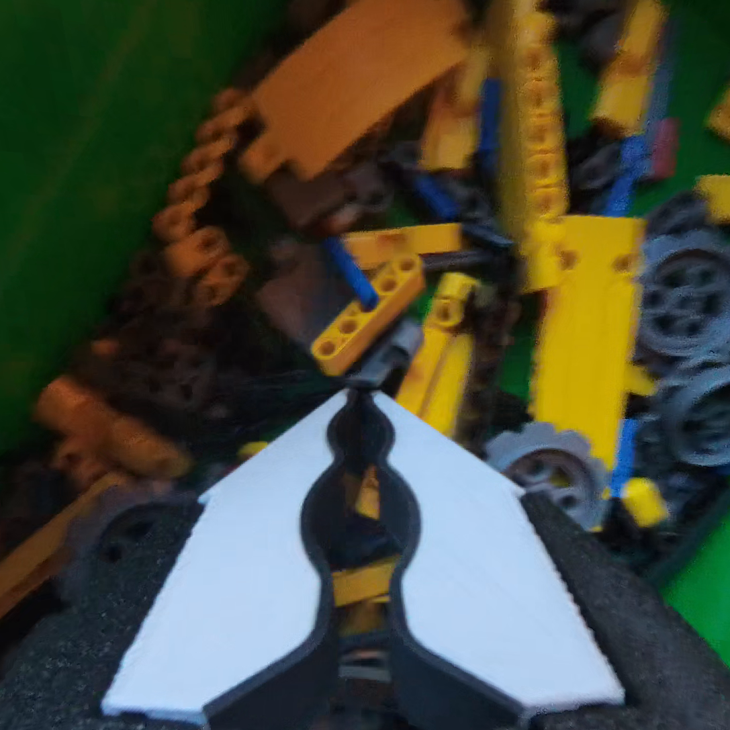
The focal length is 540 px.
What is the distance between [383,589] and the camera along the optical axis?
141mm

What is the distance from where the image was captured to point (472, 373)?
0.148 m

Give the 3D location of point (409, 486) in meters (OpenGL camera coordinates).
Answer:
(0.008, -0.023, -0.098)

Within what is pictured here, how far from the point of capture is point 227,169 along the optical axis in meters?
0.156

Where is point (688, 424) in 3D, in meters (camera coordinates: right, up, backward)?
(0.096, -0.019, -0.159)

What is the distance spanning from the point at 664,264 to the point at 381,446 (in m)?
0.100

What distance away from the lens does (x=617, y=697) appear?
0.059m

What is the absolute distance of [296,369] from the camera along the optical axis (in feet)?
0.513

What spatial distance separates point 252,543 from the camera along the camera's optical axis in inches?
3.26

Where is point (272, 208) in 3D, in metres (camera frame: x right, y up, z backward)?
(-0.025, 0.041, -0.157)

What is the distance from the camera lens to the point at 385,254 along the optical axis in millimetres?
155

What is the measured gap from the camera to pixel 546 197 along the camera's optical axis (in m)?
0.146

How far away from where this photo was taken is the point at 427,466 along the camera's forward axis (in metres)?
0.104

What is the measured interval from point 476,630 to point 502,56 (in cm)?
14.4
